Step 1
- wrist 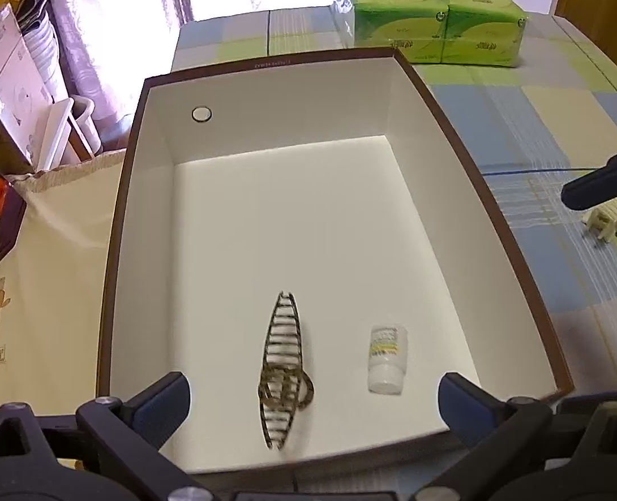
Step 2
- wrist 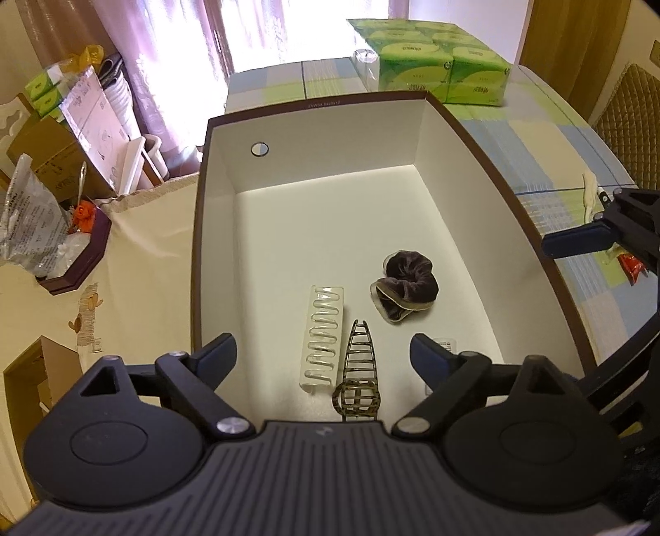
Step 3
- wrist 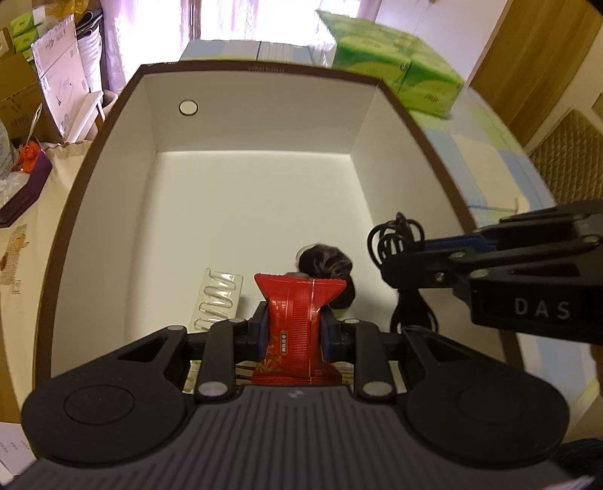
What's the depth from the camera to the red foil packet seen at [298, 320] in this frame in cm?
12.0 cm
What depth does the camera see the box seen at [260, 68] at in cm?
23.0 cm
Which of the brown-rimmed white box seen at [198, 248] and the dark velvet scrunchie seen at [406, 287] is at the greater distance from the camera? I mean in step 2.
the dark velvet scrunchie
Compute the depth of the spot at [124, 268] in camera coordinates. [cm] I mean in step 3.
19.8 cm
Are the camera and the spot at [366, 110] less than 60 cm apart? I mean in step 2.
yes
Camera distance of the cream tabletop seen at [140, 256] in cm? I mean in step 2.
68.0 cm
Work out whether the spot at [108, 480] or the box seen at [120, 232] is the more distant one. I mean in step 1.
the box seen at [120, 232]
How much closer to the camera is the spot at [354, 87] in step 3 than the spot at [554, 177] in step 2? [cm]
12.7 cm
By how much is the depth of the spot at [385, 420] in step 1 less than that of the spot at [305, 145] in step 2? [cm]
4.5 cm
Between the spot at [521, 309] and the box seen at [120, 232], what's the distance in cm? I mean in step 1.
25.8 cm
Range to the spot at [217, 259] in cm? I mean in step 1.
38.0 cm
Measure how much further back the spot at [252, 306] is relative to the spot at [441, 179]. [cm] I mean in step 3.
3.8 cm
